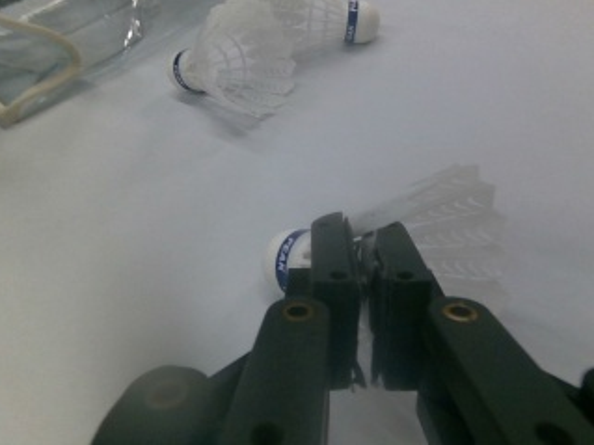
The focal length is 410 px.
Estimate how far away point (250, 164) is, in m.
0.21
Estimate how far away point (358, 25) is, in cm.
25.5
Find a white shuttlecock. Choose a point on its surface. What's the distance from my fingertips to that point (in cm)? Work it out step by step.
Where the fingertips would meet: at (349, 244), depth ≈ 11.2 cm
White shuttlecock: at (235, 67), depth ≈ 23.7 cm
Ahead = object depth - fingertip depth = 23.7 - 11.2 = 12.5 cm
Right of the fingertips ≈ -5.7 cm
Down from the fingertips ≈ -9.6 cm
Distance = √(ahead² + right² + down²) = √(12.5² + (-5.7)² + (-9.6)²) = 16.8 cm
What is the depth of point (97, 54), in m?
0.32
